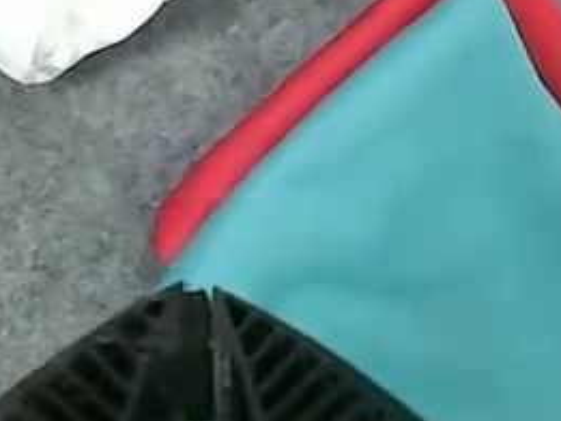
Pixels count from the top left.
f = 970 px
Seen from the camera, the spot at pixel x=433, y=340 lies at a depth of 11.9 in.
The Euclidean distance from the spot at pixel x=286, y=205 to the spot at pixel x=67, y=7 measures 3.2 in.
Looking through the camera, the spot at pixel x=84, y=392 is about 4.3 in away.
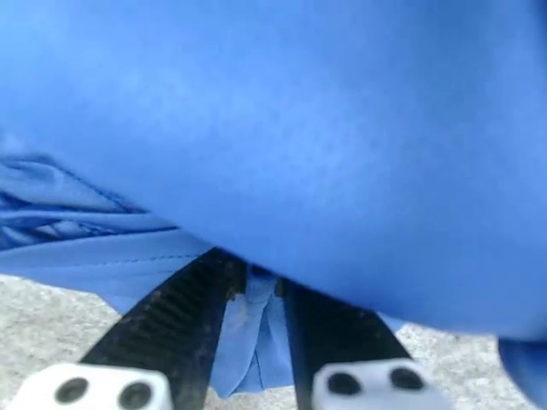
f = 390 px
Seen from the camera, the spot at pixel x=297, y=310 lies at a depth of 4.0 in.
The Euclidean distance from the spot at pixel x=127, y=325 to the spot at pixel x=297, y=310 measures 1.6 in.
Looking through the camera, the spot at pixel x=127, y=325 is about 3.5 in away.
